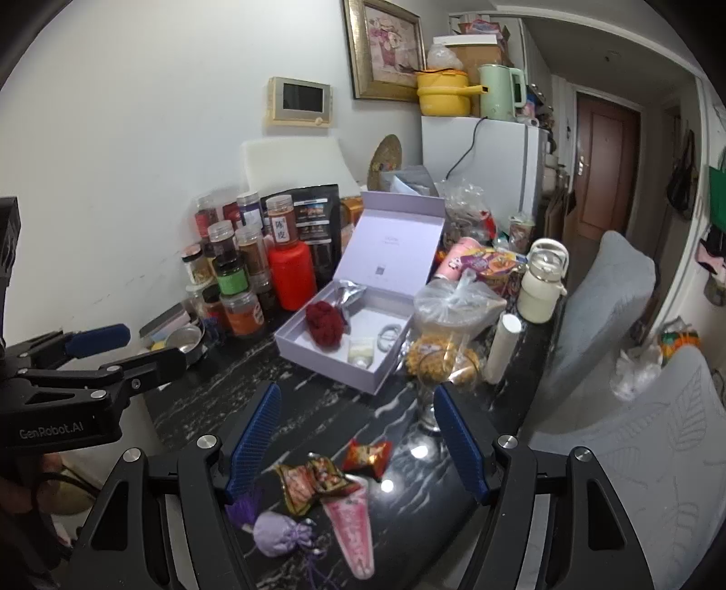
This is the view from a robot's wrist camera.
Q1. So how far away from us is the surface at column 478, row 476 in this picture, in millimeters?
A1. 65 mm.

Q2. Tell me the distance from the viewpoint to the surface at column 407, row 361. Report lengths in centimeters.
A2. 49.2 cm.

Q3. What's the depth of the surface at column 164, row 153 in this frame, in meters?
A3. 0.464 m.

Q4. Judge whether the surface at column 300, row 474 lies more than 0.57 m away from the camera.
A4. No.

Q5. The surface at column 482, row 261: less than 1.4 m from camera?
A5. Yes.

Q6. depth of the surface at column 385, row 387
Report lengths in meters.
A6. 0.480 m.

